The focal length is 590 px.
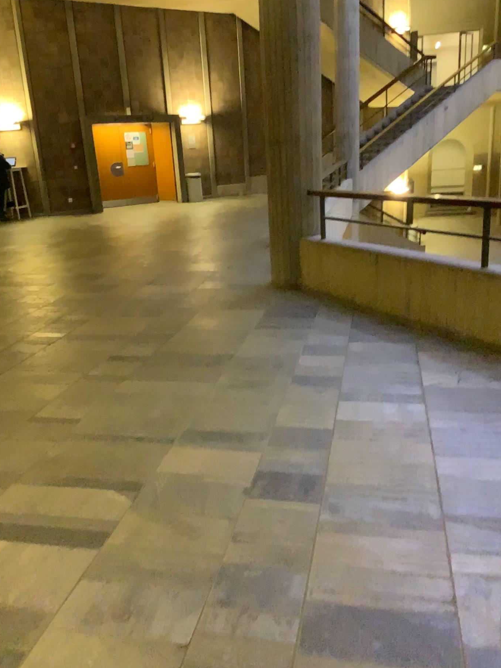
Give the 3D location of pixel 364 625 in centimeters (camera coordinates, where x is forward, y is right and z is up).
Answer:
(172, 33, -85)

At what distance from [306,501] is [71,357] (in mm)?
2345

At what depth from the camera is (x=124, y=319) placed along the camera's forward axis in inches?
193

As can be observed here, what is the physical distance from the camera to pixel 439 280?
162 inches

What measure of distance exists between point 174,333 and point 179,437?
1.67 metres

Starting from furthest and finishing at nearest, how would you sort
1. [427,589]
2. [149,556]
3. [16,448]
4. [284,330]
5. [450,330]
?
1. [284,330]
2. [450,330]
3. [16,448]
4. [149,556]
5. [427,589]

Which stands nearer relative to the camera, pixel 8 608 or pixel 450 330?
pixel 8 608

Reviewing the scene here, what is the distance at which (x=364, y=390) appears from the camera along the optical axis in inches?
131

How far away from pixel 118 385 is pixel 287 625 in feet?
7.02

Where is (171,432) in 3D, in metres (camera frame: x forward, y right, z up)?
(2.99, -0.40, -0.50)

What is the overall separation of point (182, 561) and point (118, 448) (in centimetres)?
94

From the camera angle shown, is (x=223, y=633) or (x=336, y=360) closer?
(x=223, y=633)

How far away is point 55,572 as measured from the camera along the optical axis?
6.65 ft

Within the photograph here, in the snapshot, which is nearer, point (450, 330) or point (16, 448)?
point (16, 448)

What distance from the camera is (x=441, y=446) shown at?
269 cm

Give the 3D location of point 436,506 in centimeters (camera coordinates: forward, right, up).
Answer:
(225, 71, -66)

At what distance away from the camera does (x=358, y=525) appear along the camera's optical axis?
7.12ft

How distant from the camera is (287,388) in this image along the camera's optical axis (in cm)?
345

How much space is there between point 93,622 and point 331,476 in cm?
112

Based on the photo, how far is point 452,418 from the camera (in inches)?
116

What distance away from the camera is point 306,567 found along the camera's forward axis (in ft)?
6.50

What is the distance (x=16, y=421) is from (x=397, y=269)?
289 centimetres

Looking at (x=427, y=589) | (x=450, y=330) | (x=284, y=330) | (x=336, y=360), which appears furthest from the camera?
(x=284, y=330)
